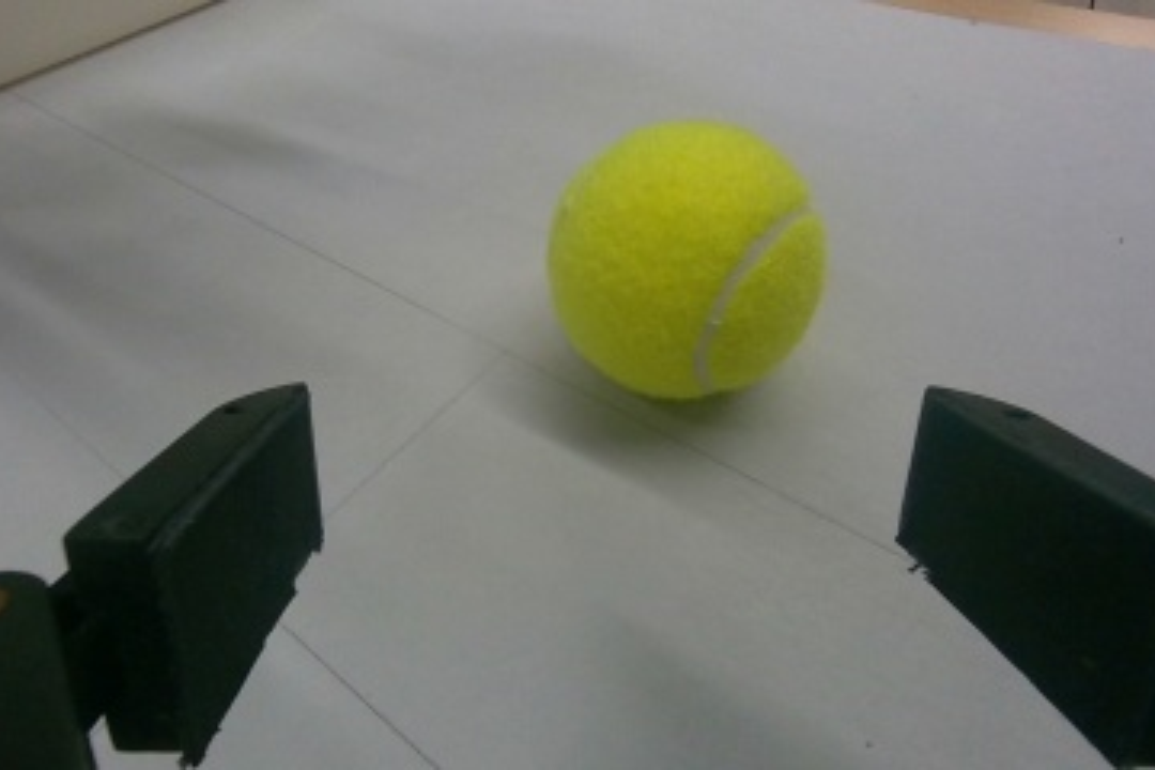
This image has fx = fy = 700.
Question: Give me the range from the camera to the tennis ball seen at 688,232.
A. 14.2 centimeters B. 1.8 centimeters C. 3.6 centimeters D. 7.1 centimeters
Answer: A.

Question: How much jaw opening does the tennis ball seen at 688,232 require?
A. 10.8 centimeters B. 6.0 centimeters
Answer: B.

